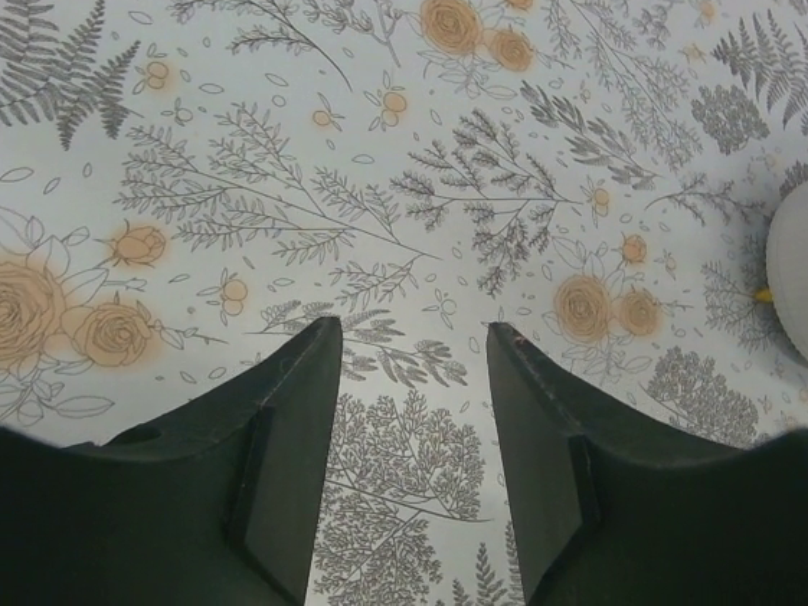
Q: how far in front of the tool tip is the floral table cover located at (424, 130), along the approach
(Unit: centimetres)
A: 17.2 cm
